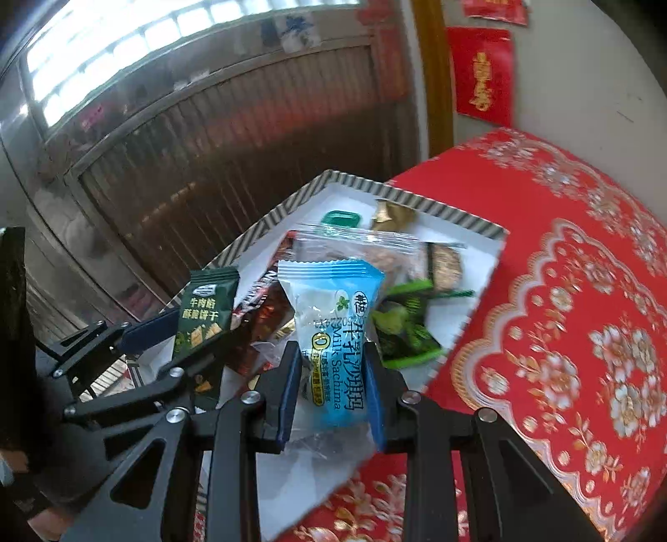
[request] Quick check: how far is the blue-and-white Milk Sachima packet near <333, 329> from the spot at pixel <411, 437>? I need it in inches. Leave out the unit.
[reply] 2.2
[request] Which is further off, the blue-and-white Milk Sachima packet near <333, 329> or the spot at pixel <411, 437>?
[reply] blue-and-white Milk Sachima packet near <333, 329>
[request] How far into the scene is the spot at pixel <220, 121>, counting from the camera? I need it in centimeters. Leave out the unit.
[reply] 33.1
